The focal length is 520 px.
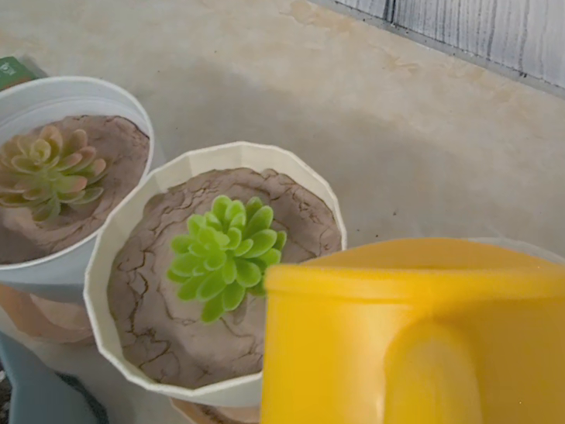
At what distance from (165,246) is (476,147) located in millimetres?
269

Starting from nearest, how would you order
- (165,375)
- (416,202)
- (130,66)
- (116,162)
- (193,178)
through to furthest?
1. (165,375)
2. (193,178)
3. (116,162)
4. (416,202)
5. (130,66)

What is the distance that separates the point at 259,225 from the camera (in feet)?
1.02

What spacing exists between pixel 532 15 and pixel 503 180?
0.473 ft

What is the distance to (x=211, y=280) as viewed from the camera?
305 mm

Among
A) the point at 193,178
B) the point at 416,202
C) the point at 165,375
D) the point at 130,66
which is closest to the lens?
the point at 165,375

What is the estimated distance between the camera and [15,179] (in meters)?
0.38

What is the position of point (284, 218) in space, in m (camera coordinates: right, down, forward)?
(0.004, 0.003, 0.327)

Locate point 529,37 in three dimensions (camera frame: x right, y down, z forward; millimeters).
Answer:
(226, -150, 434)

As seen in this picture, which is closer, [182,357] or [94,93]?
[182,357]

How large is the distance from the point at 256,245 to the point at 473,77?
296 millimetres

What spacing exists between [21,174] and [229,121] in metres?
0.18

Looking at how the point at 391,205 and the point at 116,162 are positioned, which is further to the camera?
the point at 391,205

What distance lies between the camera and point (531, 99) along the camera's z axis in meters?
0.45

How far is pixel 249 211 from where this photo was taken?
12.78 inches

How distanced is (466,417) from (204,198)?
0.907ft

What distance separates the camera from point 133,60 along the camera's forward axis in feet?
1.89

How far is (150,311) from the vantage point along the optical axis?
31.9 cm

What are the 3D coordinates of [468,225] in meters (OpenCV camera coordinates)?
(0.154, 0.012, 0.415)

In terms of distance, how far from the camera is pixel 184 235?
0.32 metres

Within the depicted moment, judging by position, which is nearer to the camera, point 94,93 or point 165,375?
point 165,375

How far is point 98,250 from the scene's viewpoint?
1.045ft

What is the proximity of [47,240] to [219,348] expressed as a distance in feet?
0.43
